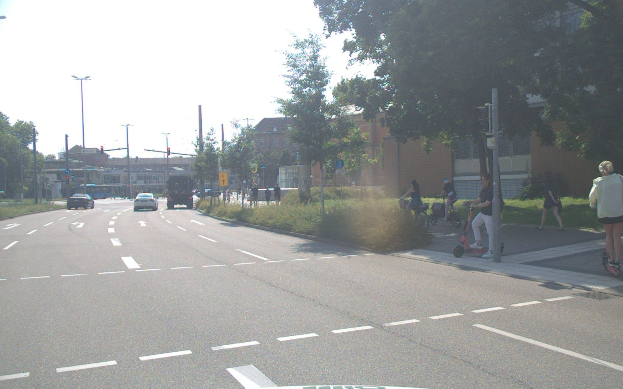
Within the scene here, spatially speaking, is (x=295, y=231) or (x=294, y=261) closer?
(x=294, y=261)

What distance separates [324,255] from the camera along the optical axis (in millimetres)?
13192

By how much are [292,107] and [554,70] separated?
8.41 meters

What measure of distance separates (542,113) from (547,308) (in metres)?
11.4

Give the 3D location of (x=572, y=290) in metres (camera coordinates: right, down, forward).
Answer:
(4.01, 1.48, 8.21)

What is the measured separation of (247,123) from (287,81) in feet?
38.2

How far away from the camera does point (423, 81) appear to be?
55.2 feet

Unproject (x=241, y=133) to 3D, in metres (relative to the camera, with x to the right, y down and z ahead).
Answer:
(-4.29, -3.15, 29.95)

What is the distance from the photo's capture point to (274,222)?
70.0 ft

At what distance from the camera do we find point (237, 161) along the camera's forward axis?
2855 centimetres

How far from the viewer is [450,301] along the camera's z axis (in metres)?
7.41

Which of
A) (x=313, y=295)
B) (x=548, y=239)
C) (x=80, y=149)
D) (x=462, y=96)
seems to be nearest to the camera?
(x=313, y=295)

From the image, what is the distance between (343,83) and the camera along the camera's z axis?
25772 millimetres

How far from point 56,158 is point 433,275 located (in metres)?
53.4

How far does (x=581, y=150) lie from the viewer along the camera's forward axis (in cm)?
1658

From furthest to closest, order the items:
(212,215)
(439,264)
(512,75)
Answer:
1. (212,215)
2. (512,75)
3. (439,264)

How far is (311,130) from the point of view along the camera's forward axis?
17922mm

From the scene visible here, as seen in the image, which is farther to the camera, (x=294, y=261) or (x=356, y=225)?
(x=356, y=225)

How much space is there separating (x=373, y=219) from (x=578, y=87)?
758 centimetres

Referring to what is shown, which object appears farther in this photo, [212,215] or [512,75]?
[212,215]

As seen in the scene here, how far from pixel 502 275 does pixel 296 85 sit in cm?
1119

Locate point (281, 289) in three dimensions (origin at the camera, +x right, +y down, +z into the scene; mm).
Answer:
(-575, 1537, 8560)

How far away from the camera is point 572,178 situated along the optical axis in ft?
101
